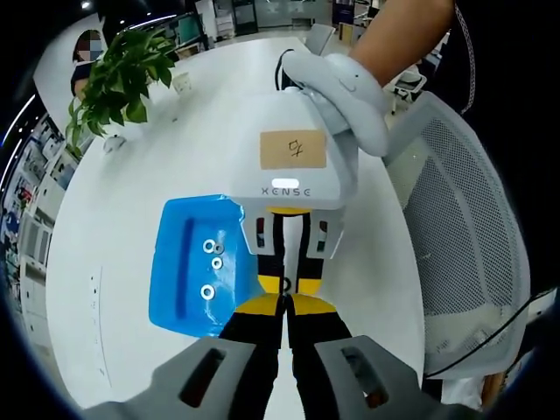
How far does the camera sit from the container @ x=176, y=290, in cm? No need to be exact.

21

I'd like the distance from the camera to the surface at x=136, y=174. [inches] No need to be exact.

13

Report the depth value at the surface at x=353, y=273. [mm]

215

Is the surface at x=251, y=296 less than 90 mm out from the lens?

No

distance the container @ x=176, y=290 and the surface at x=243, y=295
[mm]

106

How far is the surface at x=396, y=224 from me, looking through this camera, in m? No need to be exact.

0.24

